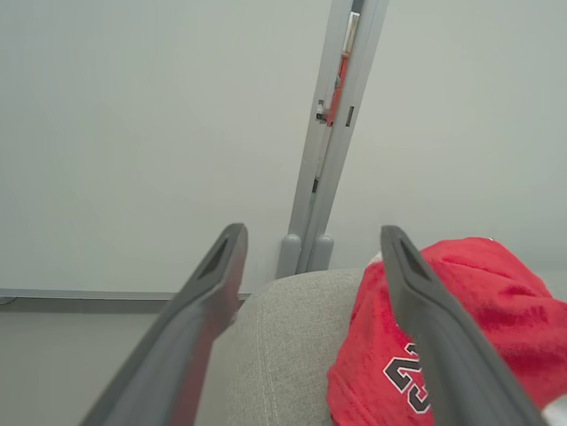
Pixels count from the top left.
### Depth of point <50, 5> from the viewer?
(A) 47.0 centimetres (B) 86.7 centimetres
A

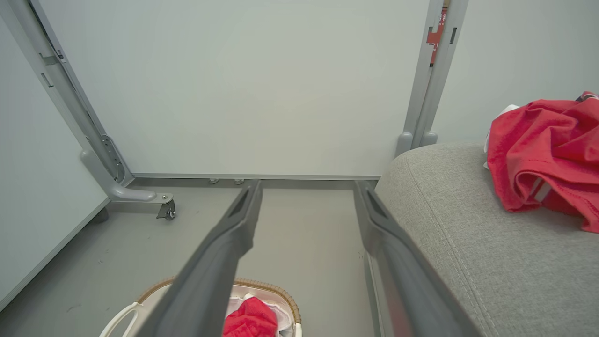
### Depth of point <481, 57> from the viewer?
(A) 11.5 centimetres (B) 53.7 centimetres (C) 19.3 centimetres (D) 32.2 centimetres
B

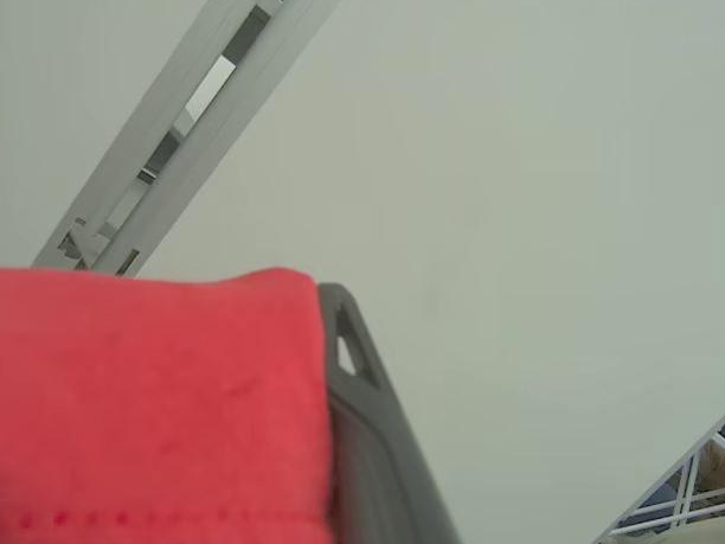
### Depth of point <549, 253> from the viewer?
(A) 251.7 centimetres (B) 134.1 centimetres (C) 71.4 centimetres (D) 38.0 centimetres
C

